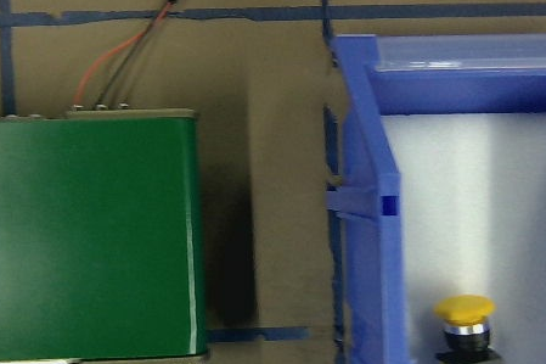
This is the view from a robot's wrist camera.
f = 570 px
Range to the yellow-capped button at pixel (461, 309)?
About 383 millimeters from the camera.

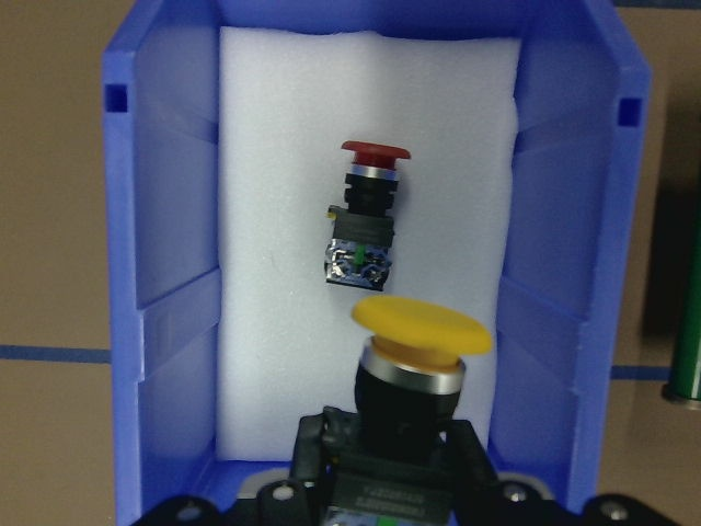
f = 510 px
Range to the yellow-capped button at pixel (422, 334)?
About 144 millimeters from the camera.

